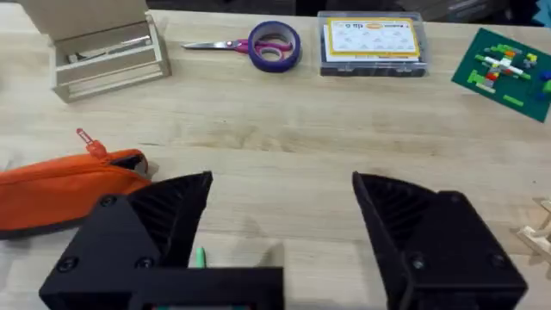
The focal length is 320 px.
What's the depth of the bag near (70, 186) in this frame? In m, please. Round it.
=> Roughly 0.40 m.
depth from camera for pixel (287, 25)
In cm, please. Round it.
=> 59 cm or so.
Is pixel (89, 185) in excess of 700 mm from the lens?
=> no
